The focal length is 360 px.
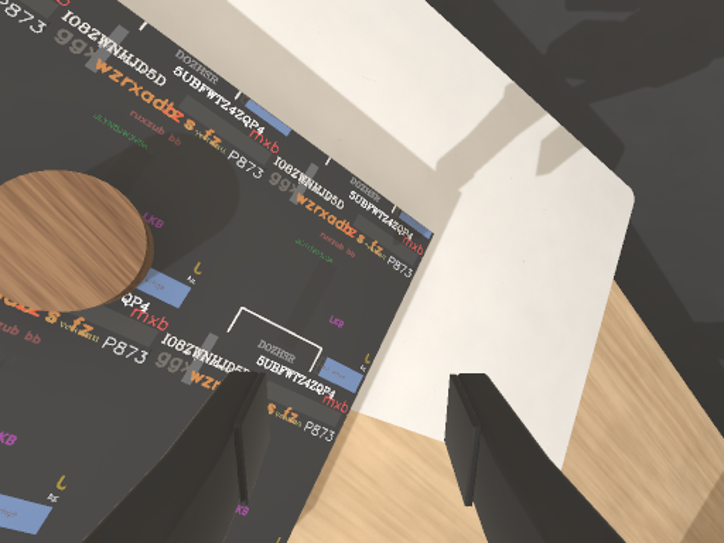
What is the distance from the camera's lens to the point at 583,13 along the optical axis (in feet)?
1.327

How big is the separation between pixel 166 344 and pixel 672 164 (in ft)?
1.939

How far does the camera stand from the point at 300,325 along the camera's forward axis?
0.173 meters

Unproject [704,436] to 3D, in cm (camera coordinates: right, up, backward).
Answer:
(35.6, -17.1, -37.8)

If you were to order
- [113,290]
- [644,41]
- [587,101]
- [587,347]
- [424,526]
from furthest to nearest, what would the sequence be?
1. [587,101]
2. [644,41]
3. [587,347]
4. [424,526]
5. [113,290]

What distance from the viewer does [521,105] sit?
0.924 feet

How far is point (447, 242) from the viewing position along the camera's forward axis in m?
0.250

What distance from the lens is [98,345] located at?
5.52 inches

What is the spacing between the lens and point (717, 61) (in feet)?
1.192

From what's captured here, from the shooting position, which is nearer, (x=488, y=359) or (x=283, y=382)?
(x=283, y=382)

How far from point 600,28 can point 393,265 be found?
420 mm

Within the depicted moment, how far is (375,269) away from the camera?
19.0 centimetres

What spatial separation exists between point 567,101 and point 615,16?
108 mm

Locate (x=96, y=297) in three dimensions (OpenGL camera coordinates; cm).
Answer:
(-8.8, -0.9, -12.0)

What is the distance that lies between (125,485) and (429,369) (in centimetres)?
17.0

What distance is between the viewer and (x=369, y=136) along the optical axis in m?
0.227

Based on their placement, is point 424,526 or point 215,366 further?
point 424,526
